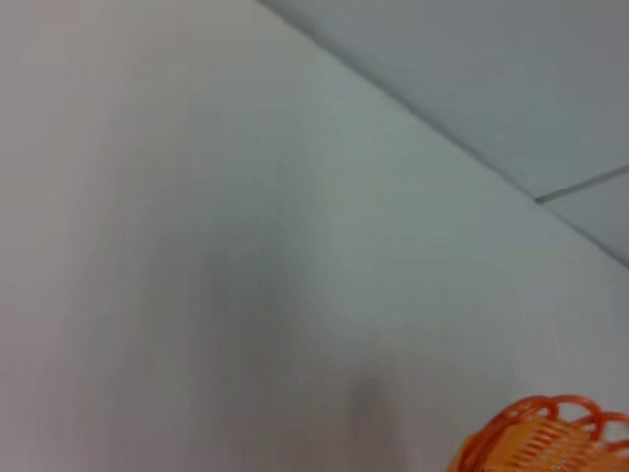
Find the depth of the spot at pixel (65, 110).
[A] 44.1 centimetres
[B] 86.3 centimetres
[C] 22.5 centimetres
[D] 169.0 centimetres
[C]
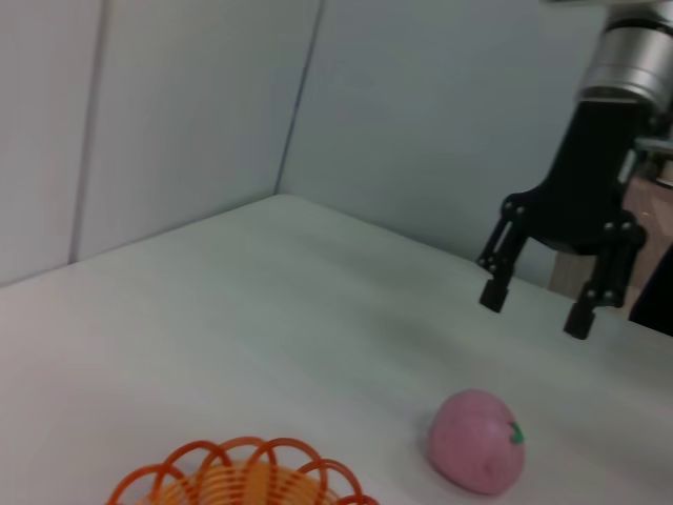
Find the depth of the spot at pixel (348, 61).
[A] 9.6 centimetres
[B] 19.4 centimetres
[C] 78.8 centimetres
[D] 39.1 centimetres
[C]
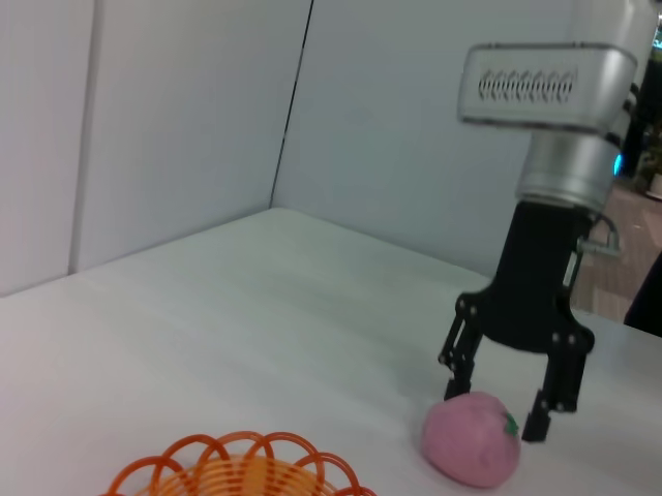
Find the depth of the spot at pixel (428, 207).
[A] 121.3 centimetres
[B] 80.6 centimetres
[B]
